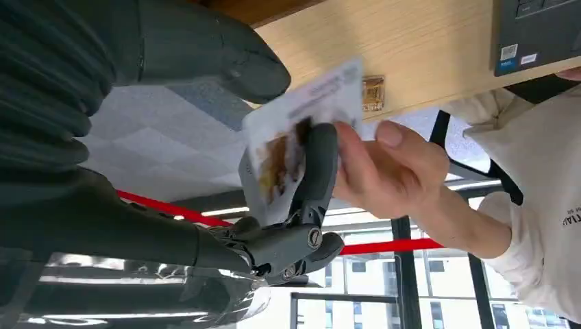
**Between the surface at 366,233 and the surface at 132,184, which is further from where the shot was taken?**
The surface at 366,233

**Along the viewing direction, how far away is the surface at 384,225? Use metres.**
About 3.76 metres

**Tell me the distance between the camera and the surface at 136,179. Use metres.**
About 3.05 metres

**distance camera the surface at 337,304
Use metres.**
About 3.49 metres

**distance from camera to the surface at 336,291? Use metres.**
About 3.58 metres

